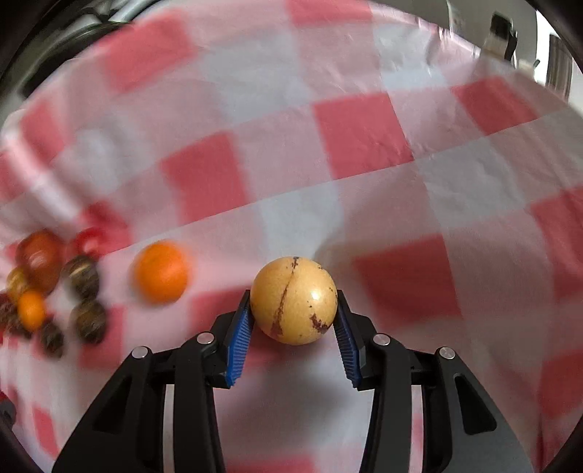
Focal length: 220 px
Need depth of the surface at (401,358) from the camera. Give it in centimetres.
6.3 cm
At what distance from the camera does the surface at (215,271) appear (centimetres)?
15.3 cm
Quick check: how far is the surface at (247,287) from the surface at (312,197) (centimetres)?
7.5 cm
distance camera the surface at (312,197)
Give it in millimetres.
144 mm
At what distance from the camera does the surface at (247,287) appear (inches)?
5.8 in
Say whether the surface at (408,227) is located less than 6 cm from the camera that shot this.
no
